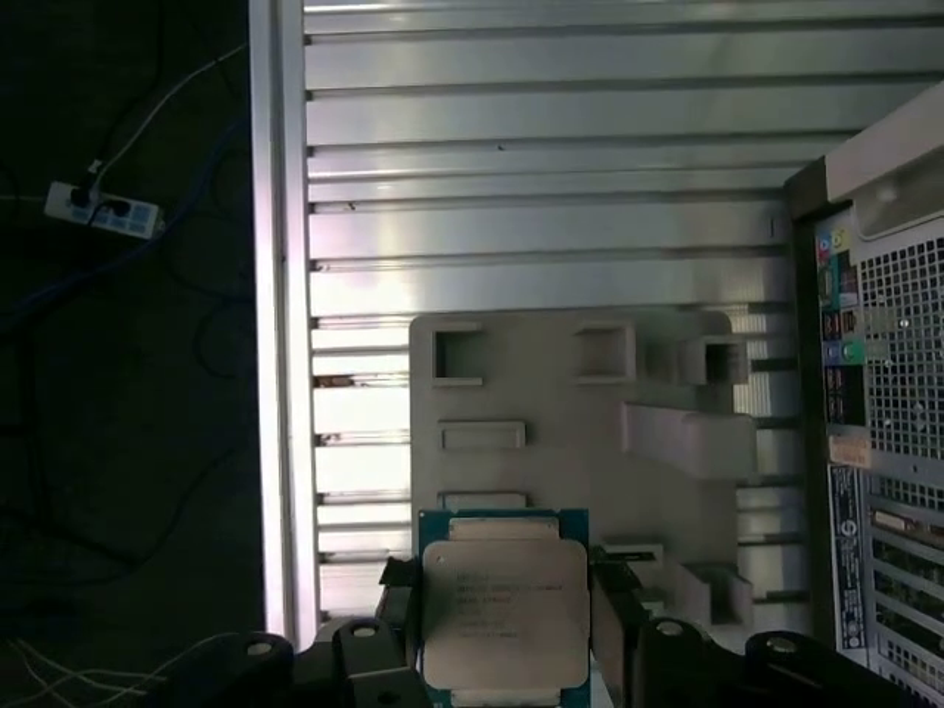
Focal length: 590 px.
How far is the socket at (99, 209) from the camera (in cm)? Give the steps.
Real span ≈ 24.5 cm
Edges: (48, 198), (161, 224)
Span in pixels = sqrt((161 - 48)^2 + (224 - 198)^2) = 116 px
Distance from the camera = focal length * real span / span in pixels = 590 * 24.5 / 116 = 124.6 cm
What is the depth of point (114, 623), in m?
1.21
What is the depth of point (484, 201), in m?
0.40
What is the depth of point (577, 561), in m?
0.14
